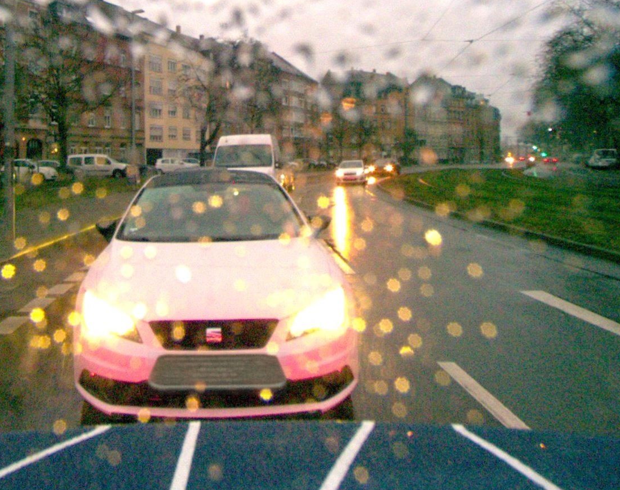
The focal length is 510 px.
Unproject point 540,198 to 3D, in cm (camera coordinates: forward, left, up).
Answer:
(1918, -731, 169)

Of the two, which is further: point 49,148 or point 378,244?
point 49,148

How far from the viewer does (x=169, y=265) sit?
3524 mm

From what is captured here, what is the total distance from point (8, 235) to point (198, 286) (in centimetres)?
772

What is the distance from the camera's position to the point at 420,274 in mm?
7676

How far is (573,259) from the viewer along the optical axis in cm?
880

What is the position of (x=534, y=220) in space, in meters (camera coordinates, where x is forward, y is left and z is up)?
(13.17, -4.86, 0.67)

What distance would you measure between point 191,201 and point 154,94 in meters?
56.2

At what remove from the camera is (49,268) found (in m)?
7.75

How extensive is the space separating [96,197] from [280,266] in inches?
723

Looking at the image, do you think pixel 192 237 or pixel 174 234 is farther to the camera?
pixel 192 237

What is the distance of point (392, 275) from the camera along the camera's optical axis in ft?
25.1

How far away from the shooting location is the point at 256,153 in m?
16.3

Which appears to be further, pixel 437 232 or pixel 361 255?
pixel 437 232

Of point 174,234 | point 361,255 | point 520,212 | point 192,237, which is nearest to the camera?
point 174,234

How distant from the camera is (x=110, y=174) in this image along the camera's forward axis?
33.2 m

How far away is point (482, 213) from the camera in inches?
566

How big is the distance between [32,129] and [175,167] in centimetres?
1332

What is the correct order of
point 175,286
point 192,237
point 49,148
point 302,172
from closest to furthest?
point 175,286 < point 192,237 < point 49,148 < point 302,172

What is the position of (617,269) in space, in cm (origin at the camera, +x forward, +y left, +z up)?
(794, -386, -23)

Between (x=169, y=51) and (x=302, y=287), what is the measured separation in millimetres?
60743

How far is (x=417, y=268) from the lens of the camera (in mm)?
8166

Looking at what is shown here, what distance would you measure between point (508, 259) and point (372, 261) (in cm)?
200
